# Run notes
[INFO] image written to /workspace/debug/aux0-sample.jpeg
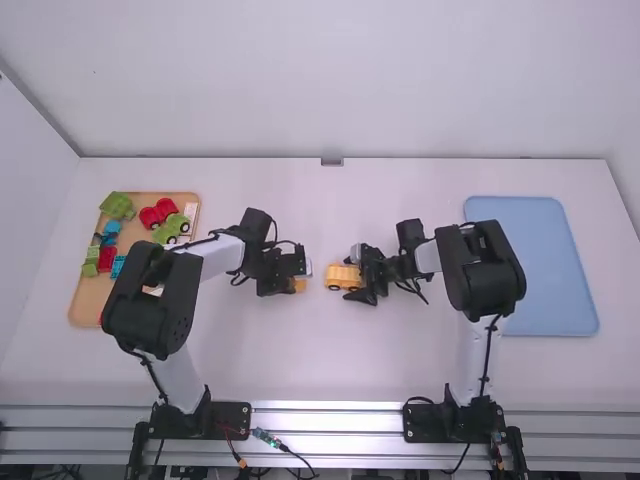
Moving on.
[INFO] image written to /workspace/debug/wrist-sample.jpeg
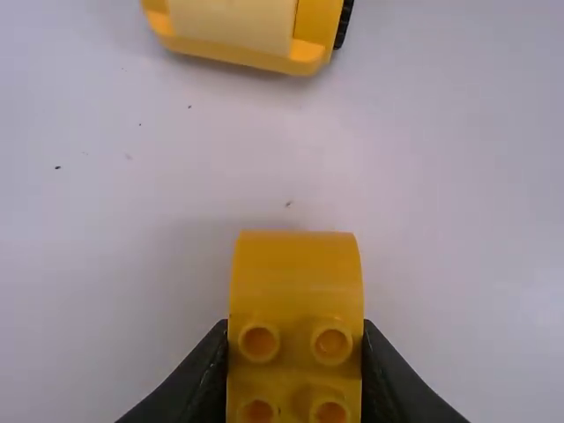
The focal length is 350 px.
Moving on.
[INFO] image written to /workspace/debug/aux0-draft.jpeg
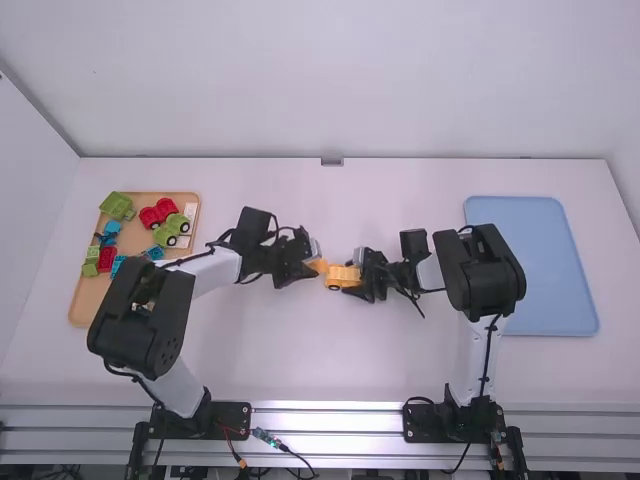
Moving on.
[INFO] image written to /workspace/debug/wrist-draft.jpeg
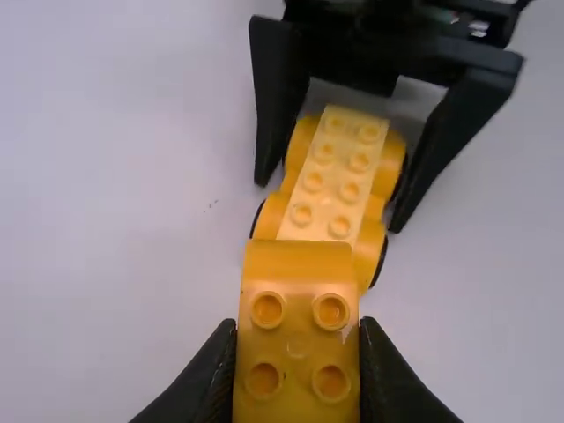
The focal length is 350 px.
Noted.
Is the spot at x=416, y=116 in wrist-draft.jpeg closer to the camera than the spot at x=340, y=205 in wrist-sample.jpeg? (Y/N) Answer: N
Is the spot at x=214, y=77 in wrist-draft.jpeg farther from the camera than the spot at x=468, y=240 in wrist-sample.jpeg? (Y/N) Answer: Y
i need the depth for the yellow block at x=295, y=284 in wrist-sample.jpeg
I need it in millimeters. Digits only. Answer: 82
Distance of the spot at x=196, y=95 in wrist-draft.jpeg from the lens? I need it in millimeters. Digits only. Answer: 224
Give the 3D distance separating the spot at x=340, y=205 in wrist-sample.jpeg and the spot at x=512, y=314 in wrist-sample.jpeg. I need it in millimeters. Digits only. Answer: 69
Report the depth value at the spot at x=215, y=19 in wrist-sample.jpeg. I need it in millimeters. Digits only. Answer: 89
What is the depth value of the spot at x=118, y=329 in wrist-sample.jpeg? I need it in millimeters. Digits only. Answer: 109
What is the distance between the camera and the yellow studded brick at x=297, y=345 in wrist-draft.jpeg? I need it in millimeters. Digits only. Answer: 86
